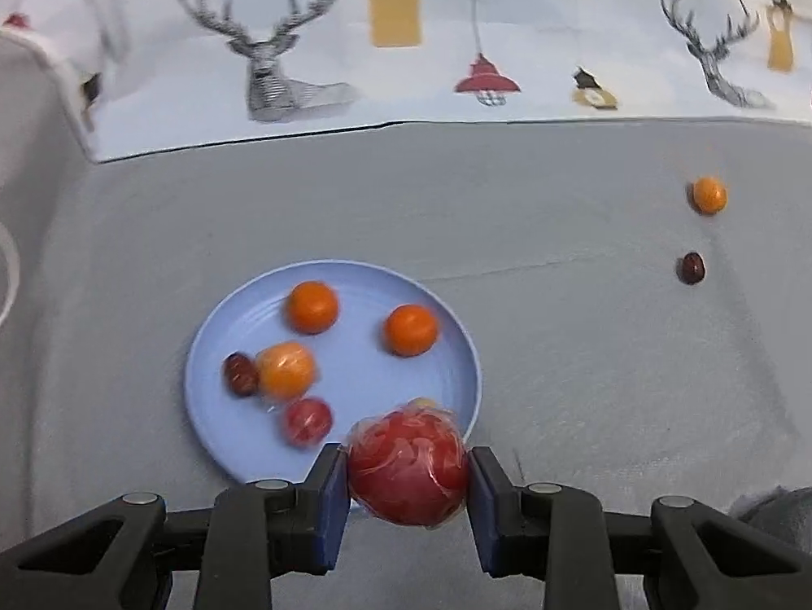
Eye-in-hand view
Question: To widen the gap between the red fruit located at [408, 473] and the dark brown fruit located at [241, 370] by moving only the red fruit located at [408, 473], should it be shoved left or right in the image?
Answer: right

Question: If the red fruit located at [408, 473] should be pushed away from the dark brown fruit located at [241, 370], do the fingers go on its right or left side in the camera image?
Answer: left

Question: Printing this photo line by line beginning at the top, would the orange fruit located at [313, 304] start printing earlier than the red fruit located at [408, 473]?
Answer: yes

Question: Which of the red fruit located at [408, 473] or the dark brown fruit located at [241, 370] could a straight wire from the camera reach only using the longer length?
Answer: the dark brown fruit

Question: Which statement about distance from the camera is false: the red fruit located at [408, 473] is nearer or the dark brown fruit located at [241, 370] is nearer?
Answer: the dark brown fruit is nearer

